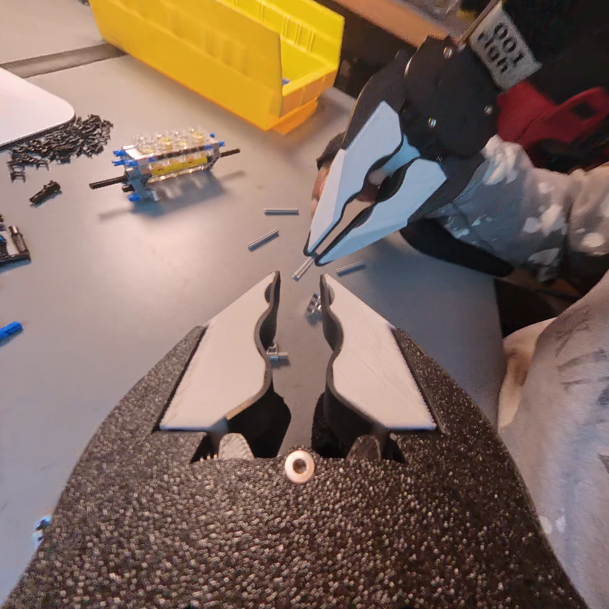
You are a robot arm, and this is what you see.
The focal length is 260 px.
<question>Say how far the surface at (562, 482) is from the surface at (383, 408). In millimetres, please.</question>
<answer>About 187 mm.</answer>
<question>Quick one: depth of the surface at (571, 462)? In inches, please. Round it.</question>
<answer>About 6 in.</answer>
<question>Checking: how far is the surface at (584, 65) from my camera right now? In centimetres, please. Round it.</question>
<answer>About 83 cm.</answer>
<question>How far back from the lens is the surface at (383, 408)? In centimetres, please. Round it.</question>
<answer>About 7 cm.</answer>
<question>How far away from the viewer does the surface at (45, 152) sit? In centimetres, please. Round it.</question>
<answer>About 22 cm.</answer>
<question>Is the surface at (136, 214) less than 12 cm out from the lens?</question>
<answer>No.</answer>
